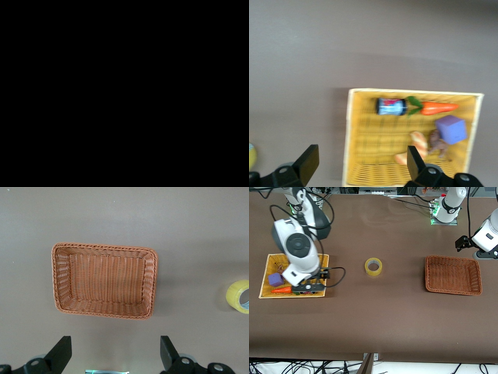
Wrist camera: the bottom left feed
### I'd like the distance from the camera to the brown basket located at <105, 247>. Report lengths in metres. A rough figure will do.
0.45 m

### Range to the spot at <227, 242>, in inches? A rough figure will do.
20 in

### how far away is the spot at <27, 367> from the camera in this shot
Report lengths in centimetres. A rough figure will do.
10 cm

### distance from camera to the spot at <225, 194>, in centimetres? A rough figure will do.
47 cm

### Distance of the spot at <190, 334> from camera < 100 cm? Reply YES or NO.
YES

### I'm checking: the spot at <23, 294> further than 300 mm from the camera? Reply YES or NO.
YES

